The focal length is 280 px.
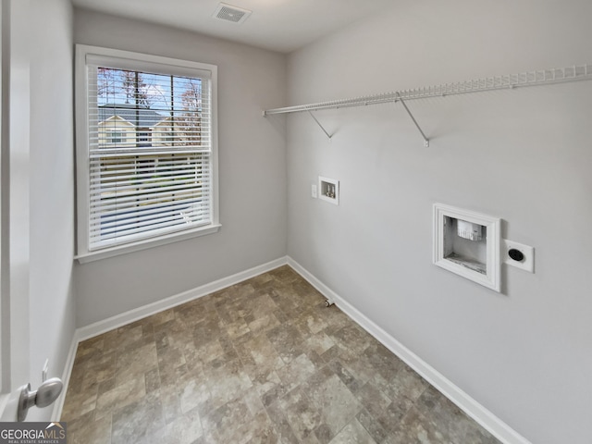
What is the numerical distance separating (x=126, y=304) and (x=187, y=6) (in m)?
2.41

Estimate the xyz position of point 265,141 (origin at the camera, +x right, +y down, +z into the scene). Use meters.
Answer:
(-0.34, -0.87, 3.03)

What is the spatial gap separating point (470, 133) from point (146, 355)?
260cm

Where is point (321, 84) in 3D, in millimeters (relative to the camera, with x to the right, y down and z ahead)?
(235, -1267, 2566)

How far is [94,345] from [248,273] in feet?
4.87

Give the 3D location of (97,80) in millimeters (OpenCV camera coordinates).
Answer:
(-1497, -1064, 2100)

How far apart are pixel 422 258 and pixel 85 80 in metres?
2.71

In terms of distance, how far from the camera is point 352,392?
177 centimetres

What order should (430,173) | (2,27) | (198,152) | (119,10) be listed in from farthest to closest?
(198,152) > (119,10) > (430,173) > (2,27)

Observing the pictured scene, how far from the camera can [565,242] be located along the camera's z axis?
4.00 feet

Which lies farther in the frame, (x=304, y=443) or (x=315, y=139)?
(x=315, y=139)

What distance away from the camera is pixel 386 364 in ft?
6.52

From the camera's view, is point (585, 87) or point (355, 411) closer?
point (585, 87)

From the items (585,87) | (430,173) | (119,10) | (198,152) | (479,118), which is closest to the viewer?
(585,87)

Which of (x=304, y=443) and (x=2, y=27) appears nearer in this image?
(x=2, y=27)

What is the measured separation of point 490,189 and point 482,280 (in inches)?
19.5

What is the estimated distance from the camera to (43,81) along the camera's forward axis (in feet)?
4.40

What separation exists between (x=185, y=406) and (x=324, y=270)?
1.64 m

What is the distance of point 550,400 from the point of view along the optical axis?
52.2 inches

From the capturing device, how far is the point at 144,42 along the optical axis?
7.37ft

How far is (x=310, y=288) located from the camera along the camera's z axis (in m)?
2.98

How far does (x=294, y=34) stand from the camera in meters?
2.46

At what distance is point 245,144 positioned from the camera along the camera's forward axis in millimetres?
2906
